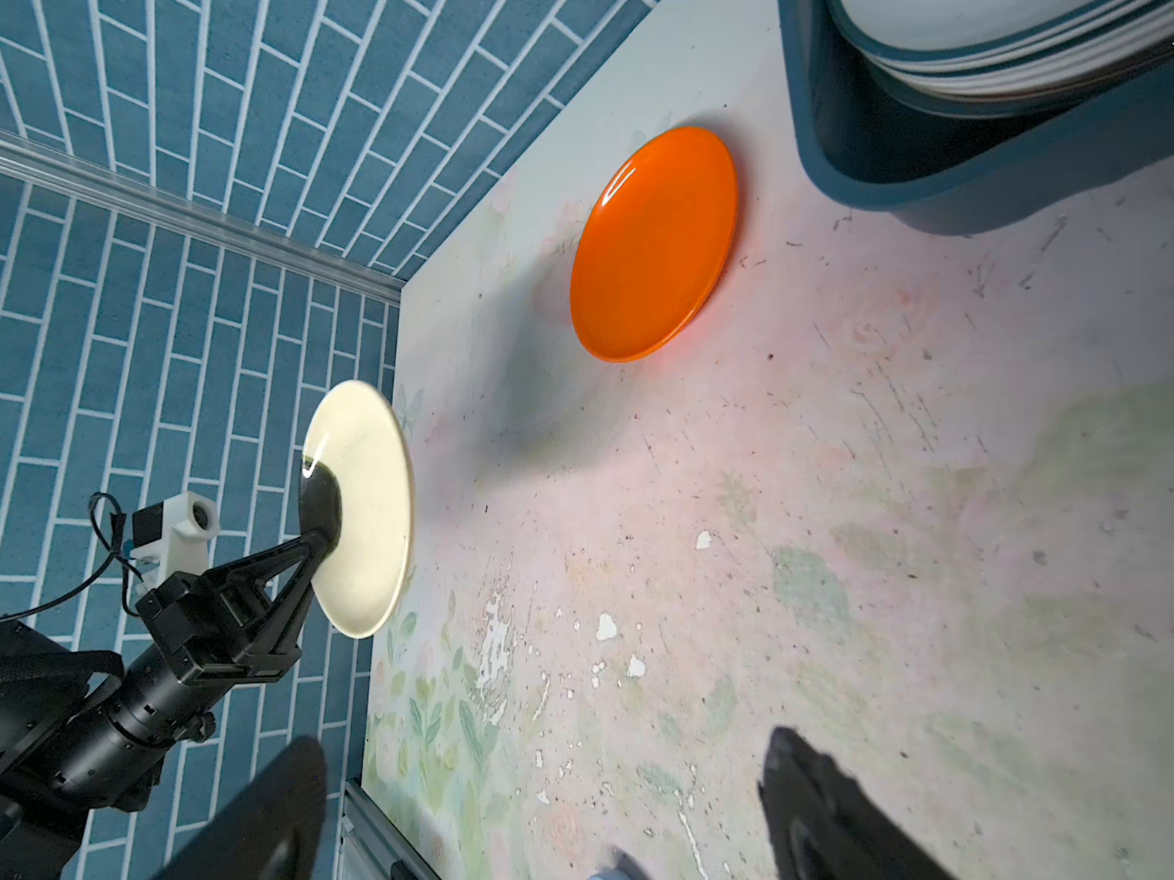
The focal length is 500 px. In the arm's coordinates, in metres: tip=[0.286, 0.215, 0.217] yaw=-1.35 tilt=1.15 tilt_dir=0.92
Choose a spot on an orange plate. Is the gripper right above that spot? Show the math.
Orange plate: at (655, 244)
Going straight down, the gripper lands at: (941, 689)
Error right in the picture ~ -0.109 m
Error up in the picture ~ 0.272 m
Picture right, in the arm's axes = (cos(yaw), sin(yaw)) = (cos(-1.35), sin(-1.35)) = (0.219, -0.976)
Picture up, in the arm's axes = (-sin(yaw), cos(yaw)) = (0.976, 0.219)
Move = error right * picture right + error up * picture up = -0.109 * (0.219, -0.976) + 0.272 * (0.976, 0.219) = (0.242, 0.166) m
New position = tip + move = (0.286, 0.215) + (0.242, 0.166) = (0.528, 0.381) m
Length of the move = sqrt(0.242**2 + 0.166**2) = 0.293 m
Lined up (within 0.02 m)? 0.293 >= 0.02, so no
